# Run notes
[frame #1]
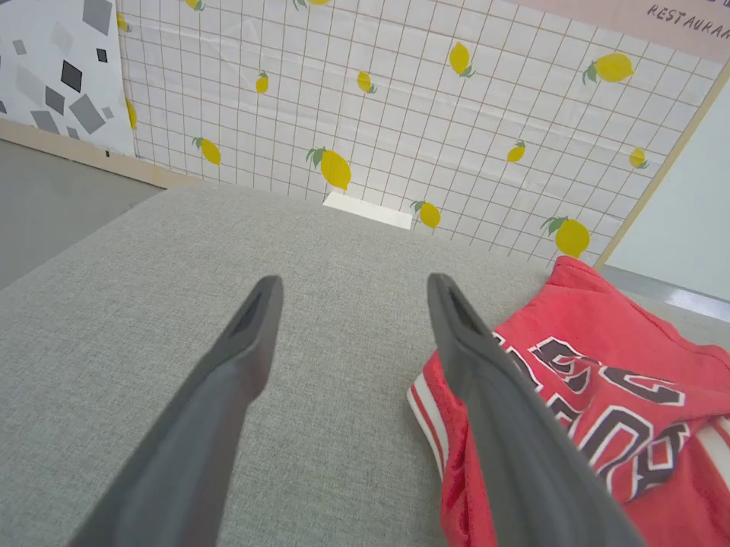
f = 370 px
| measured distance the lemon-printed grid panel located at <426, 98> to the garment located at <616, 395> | 28.6 inches |
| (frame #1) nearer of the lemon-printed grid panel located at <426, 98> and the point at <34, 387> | the point at <34, 387> |
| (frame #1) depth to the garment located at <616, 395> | 7.6 inches |
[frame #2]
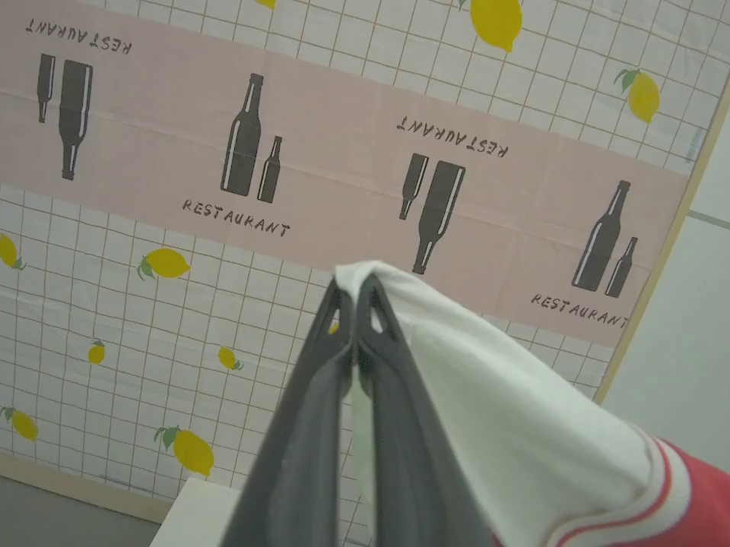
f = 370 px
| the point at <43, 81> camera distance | 19.9 inches |
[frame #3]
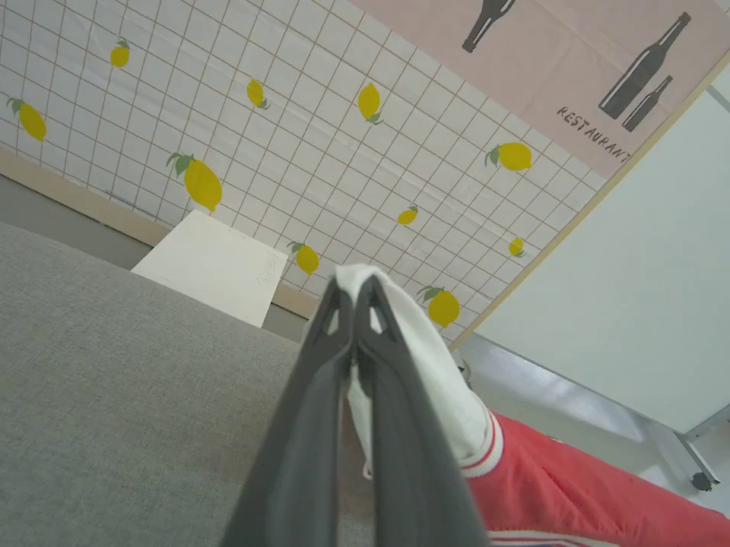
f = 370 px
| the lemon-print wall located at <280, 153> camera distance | 26.4 inches |
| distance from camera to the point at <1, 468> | 5.8 inches |
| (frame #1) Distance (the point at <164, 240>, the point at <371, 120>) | 24.4 inches |
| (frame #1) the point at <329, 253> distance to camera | 13.6 inches |
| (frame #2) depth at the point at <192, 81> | 20.4 inches |
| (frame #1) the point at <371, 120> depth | 32.2 inches |
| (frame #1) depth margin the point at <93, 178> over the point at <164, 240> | 26.7 inches |
